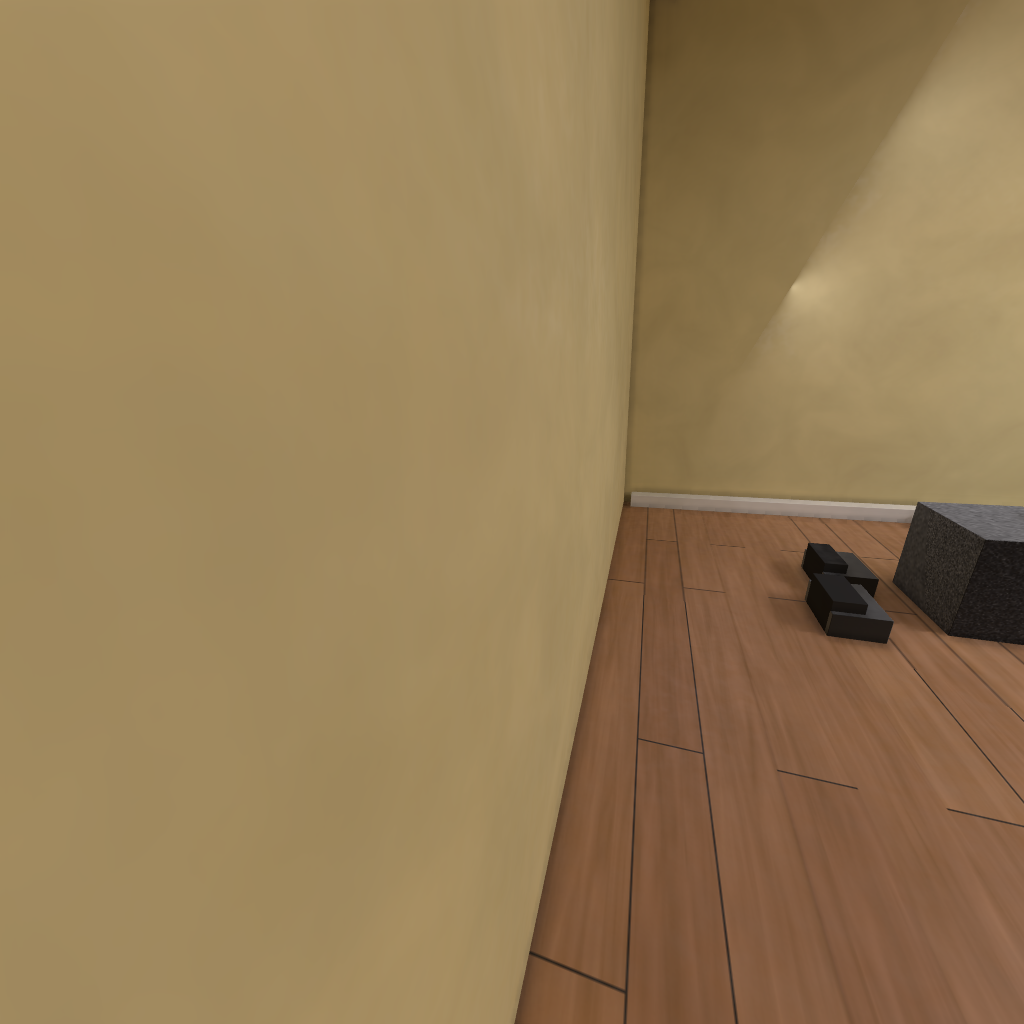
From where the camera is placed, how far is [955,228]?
6.192ft

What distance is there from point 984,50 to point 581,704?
3080 millimetres

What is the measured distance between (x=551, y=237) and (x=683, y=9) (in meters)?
2.568

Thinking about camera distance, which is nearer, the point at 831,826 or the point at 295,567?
the point at 295,567

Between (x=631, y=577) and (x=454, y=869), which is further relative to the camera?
(x=631, y=577)

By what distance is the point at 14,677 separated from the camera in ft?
0.307

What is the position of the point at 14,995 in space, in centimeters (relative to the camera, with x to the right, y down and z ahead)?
(-11.9, 11.6, 9.7)

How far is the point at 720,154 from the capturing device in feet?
6.729

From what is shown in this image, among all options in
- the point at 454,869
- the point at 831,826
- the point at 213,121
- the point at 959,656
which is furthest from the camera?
the point at 959,656

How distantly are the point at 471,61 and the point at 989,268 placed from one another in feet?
9.494

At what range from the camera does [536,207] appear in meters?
0.450

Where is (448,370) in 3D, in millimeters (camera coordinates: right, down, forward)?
(-44, -98, 282)

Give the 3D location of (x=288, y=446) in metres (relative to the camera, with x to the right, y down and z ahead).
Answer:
(-0.088, -0.026, 0.161)

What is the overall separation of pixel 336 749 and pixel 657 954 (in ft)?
2.826

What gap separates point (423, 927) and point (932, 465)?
3091mm

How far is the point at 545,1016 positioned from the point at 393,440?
91.7 cm

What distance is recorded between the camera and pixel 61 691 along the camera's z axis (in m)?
0.102

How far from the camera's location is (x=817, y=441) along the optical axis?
2.345 metres

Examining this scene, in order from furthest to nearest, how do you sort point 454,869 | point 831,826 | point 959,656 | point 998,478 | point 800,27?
point 998,478
point 800,27
point 959,656
point 831,826
point 454,869

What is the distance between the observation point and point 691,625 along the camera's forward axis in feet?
4.938

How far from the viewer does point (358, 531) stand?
20.4 centimetres

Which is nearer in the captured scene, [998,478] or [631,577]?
[631,577]

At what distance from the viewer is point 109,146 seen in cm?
10.3
